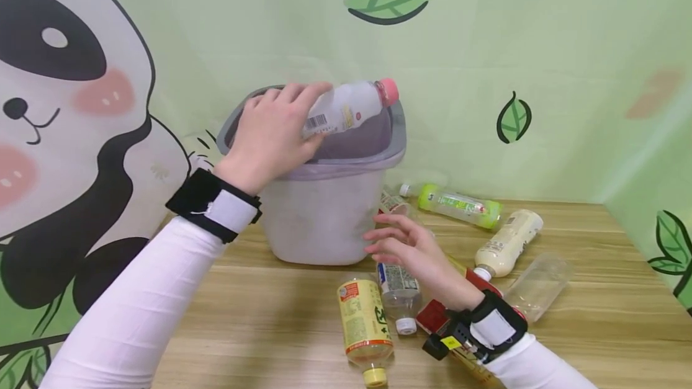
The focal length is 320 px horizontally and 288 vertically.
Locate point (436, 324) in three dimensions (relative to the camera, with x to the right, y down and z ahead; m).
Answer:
(0.135, 0.215, 0.478)

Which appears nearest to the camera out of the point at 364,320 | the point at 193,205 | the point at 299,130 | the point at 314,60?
the point at 193,205

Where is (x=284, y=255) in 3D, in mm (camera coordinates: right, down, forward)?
(-110, 121, 583)

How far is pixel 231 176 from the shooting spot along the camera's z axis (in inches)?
12.22

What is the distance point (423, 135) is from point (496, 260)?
29.4cm

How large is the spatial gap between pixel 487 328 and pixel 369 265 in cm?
30.3

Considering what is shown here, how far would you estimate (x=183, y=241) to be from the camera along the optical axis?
28.2cm

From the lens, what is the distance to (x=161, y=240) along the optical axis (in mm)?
284

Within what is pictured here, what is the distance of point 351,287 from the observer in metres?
0.511

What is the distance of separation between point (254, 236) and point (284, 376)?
292mm

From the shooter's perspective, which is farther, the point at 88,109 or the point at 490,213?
the point at 490,213

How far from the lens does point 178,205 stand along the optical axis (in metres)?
0.293

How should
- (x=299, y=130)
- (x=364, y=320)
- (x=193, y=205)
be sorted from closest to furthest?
(x=193, y=205)
(x=299, y=130)
(x=364, y=320)

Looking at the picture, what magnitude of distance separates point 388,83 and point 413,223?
0.688ft

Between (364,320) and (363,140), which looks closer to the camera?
(364,320)

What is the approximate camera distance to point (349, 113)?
40.6 centimetres

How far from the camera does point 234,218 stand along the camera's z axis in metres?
0.297

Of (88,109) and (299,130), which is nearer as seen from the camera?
(299,130)

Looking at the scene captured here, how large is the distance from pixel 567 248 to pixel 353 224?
1.532 ft

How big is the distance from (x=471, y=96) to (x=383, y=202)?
28.2 cm

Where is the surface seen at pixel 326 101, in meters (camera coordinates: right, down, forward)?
(-0.024, -0.129, 0.399)

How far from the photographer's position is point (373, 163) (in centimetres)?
39.4

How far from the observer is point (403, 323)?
484 millimetres
